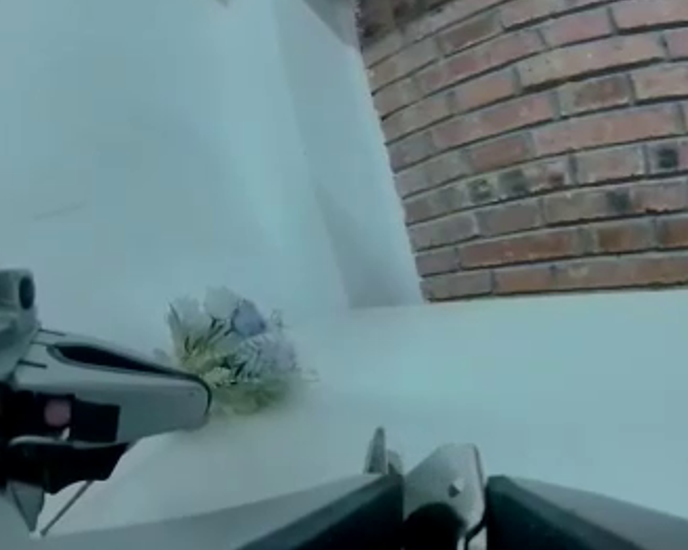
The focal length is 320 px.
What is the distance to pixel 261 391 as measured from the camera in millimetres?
304

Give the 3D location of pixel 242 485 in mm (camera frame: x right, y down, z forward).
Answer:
(-79, 142, 198)

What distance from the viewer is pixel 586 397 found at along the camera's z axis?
0.147m

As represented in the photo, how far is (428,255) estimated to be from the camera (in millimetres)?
668

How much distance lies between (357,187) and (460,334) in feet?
1.334

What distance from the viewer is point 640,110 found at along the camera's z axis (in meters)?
0.323

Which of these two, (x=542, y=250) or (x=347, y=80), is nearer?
(x=542, y=250)

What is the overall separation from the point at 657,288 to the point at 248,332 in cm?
59.2

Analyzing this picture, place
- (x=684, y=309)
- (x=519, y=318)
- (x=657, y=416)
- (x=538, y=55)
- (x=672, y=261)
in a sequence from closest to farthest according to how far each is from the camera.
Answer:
(x=657, y=416), (x=684, y=309), (x=519, y=318), (x=672, y=261), (x=538, y=55)

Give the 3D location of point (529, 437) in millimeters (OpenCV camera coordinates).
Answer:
(100, 91, 141)

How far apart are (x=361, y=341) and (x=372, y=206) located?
13.17 inches

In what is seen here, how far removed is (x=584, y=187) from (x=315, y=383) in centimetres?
49.7

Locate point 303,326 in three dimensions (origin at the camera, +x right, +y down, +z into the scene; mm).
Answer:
(-75, 91, 583)

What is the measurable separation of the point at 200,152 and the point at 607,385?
27.31 inches

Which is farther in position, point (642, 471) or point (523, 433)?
point (523, 433)

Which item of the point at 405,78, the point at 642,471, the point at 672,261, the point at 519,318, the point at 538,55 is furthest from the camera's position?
the point at 405,78

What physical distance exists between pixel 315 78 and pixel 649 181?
2.014 feet

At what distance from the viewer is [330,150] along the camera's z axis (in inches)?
23.60

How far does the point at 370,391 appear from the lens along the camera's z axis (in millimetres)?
267

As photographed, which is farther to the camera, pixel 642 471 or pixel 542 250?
pixel 542 250

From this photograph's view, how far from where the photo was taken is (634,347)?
0.169m

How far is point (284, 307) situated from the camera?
26.77 inches

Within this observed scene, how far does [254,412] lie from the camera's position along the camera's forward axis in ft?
0.993
